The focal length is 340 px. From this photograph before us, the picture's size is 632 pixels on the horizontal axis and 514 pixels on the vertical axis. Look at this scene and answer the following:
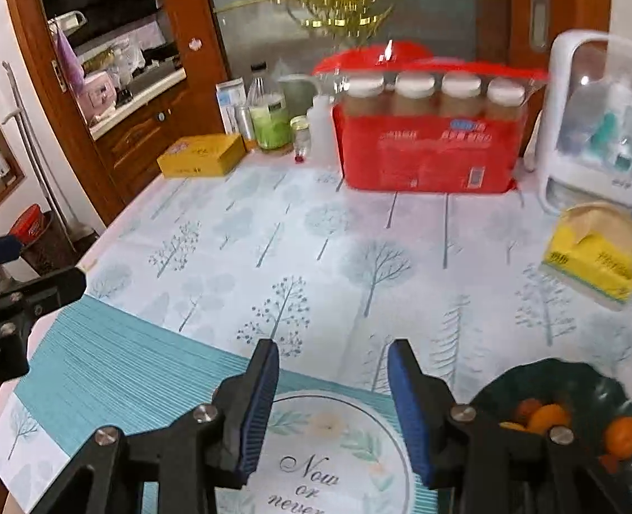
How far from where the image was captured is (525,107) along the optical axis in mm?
380

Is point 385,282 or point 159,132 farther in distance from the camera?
point 159,132

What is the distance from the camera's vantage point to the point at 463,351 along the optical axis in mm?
330

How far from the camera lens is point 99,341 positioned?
41.5 centimetres

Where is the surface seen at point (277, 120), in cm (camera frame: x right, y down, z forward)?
(-7.5, -26.2, 61.8)

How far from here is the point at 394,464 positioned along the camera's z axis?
265mm

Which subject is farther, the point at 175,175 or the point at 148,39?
the point at 148,39

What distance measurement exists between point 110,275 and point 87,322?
0.315 feet

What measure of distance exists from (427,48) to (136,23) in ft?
6.789

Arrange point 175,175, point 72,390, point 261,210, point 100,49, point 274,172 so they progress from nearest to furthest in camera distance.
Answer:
point 72,390 → point 261,210 → point 274,172 → point 175,175 → point 100,49

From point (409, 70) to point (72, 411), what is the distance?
640mm

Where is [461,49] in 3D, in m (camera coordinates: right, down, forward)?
(0.271, -0.396, 0.517)

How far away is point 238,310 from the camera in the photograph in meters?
0.419

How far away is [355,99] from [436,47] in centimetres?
27.6

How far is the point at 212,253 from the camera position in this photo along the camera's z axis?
1.647 feet

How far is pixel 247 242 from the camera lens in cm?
50.4

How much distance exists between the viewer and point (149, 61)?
1.557m

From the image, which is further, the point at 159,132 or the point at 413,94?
the point at 159,132

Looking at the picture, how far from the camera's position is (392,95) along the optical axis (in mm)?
412

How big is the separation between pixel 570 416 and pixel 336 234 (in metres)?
0.377

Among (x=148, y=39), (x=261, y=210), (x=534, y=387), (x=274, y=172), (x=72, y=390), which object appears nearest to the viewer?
(x=534, y=387)

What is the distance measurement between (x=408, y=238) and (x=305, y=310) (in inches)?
6.90

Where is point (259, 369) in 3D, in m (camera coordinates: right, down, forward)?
(-0.018, 0.034, 0.100)
